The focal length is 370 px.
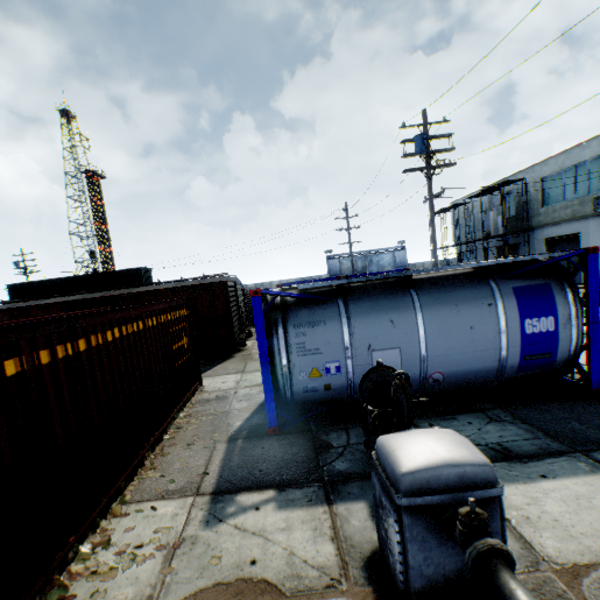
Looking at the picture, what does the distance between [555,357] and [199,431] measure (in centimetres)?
772

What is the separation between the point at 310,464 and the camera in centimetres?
615

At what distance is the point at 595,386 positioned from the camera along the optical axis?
8010 mm

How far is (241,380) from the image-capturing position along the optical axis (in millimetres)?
12316

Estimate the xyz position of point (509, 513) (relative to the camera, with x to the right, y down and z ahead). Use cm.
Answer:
(252, 260, 453)

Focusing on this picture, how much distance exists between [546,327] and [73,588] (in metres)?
8.96

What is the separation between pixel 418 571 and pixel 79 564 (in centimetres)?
392

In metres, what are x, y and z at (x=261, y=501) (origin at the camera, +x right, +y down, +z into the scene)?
(-0.56, 2.94, 5.17)

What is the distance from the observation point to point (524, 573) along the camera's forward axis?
11.9 feet

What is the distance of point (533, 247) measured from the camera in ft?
112

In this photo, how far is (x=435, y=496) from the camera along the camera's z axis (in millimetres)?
3185

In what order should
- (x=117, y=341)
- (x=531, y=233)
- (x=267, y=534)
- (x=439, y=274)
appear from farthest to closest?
(x=531, y=233)
(x=439, y=274)
(x=117, y=341)
(x=267, y=534)

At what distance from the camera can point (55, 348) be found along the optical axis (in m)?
4.57

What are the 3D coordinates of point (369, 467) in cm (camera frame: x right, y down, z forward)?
(110, 271, 587)

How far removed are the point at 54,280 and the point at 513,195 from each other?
42.0 metres

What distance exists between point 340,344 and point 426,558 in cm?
463

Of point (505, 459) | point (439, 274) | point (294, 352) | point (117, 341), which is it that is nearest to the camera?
point (505, 459)

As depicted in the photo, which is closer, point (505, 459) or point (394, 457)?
point (394, 457)

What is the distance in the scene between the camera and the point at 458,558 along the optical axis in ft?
10.7

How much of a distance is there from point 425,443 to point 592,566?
2032mm

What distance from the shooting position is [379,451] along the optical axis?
384 cm

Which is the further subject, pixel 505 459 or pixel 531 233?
pixel 531 233
